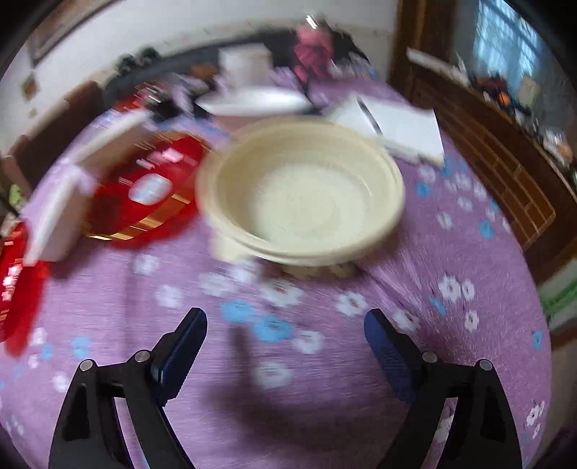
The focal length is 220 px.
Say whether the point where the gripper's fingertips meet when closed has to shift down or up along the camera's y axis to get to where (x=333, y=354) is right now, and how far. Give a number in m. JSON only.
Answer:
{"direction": "down", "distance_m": 0.028}

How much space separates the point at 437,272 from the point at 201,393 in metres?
0.20

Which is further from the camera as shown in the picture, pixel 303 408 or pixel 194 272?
pixel 194 272

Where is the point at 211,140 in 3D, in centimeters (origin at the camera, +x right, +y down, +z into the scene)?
(-9.6, -14.2, 25.3)

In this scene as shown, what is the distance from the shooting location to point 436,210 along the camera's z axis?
0.19 meters

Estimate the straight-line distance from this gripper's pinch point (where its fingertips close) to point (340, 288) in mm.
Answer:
43

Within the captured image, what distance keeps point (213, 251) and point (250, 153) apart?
91 mm

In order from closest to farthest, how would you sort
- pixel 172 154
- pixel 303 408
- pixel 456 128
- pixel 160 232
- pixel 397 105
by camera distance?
pixel 303 408
pixel 160 232
pixel 172 154
pixel 397 105
pixel 456 128

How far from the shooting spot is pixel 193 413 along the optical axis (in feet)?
0.33

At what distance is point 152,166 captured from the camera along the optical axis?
0.23 meters

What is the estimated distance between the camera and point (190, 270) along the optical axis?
155mm

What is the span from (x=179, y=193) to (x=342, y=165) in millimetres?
154

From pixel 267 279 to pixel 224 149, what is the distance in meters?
0.11

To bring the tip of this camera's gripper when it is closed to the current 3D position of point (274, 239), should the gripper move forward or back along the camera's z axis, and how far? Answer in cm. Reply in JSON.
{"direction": "forward", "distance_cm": 4.0}

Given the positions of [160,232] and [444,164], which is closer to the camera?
[160,232]

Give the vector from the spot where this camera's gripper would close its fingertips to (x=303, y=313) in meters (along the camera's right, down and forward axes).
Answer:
(0.011, 0.005, 0.010)

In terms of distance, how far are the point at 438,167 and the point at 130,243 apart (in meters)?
0.37

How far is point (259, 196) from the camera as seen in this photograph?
19.3 cm

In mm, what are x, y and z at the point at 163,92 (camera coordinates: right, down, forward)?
(-221, -284, 282)

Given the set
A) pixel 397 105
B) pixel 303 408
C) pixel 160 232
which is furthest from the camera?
pixel 397 105

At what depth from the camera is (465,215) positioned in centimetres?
18.7

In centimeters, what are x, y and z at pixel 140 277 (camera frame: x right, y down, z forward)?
(-11.6, 2.3, 15.1)

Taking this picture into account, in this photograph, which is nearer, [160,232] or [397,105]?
[160,232]

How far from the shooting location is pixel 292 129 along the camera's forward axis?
0.604 feet

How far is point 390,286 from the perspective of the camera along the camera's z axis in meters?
0.15

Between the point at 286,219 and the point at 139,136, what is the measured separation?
245 mm

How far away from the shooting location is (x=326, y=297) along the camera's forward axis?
14.5 centimetres
